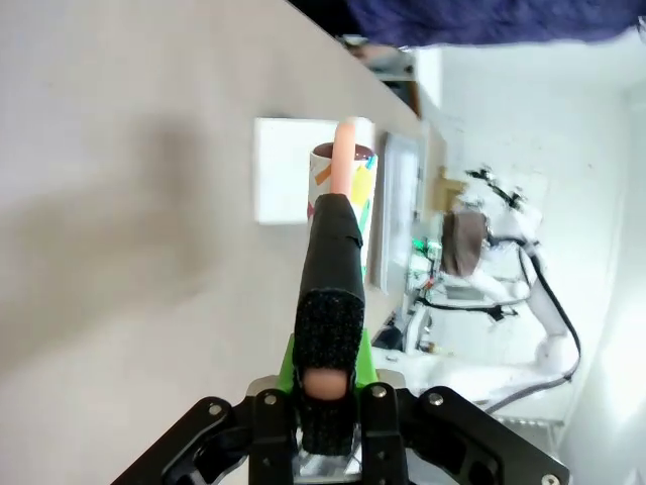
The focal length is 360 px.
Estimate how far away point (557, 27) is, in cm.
43.4
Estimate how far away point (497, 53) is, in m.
3.045
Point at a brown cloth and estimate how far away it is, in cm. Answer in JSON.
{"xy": [465, 227], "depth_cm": 76.7}
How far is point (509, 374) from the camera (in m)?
0.924
